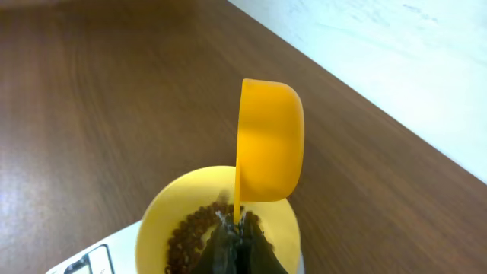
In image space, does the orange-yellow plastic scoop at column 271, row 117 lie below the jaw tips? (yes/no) No
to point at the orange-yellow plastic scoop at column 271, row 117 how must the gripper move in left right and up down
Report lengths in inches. Right: 0.5 inches, up: 1.4 inches
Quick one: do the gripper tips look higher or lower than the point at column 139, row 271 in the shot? Higher
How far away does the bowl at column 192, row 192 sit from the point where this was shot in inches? Roughly 8.8 inches
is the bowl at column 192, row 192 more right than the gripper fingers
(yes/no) No
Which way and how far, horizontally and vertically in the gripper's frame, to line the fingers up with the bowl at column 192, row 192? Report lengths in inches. Left: 1.8 inches, down: 2.7 inches
